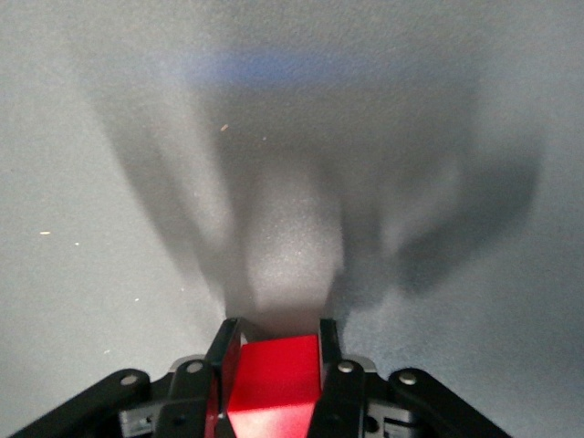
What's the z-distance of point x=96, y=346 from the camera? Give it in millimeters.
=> 167
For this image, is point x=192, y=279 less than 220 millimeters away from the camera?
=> Yes.
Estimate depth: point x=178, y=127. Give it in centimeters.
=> 11.1
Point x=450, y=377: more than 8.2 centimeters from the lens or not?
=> Yes.
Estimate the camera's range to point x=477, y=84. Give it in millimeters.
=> 99
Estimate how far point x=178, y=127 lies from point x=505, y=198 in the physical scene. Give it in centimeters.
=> 10.9
